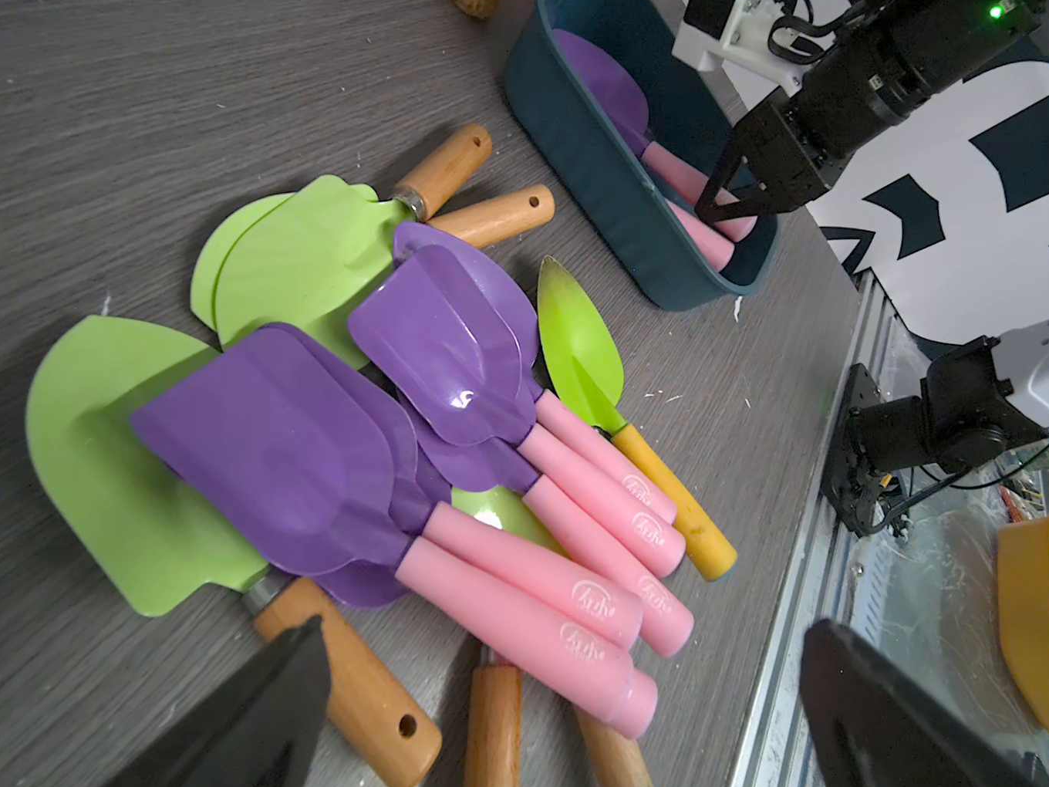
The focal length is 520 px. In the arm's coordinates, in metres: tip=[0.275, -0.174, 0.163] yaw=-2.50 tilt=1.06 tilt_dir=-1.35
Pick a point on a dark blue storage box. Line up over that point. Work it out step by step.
Dark blue storage box: at (590, 1)
Where the gripper would land: (353, 645)
Gap right in the picture ≈ 0.102 m
Gap up in the picture ≈ 0.411 m
Picture right, in the arm's axes = (cos(yaw), sin(yaw)) = (cos(-2.50), sin(-2.50)) = (-0.801, -0.598)
Picture up, in the arm's axes = (-sin(yaw), cos(yaw)) = (0.598, -0.801)
Move = gap right × picture right + gap up × picture up = 0.102 × (-0.801, -0.598) + 0.411 × (0.598, -0.801) = (0.164, -0.390) m
Goal = tip + move = (0.275, -0.174) + (0.164, -0.390) = (0.439, -0.564) m
Length of the move = √(0.164² + (-0.390)²) = 0.423 m
Lined up before the move (within 0.02 m)? 0.423 ≥ 0.02, so no
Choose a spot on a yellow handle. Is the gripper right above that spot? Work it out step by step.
Yellow handle: at (713, 554)
Where the gripper would land: (353, 645)
Gap right in the picture ≈ 0.198 m
Gap up in the picture ≈ 0.043 m
Picture right, in the arm's axes = (cos(yaw), sin(yaw)) = (cos(-2.50), sin(-2.50)) = (-0.801, -0.598)
Picture up, in the arm's axes = (-sin(yaw), cos(yaw)) = (0.598, -0.801)
Move = gap right × picture right + gap up × picture up = 0.198 × (-0.801, -0.598) + 0.043 × (0.598, -0.801) = (-0.133, -0.153) m
Goal = tip + move = (0.275, -0.174) + (-0.133, -0.153) = (0.142, -0.327) m
Length of the move = √((-0.133)² + (-0.153)²) = 0.203 m
Lined up (within 0.02 m)? 0.203 ≥ 0.02, so no
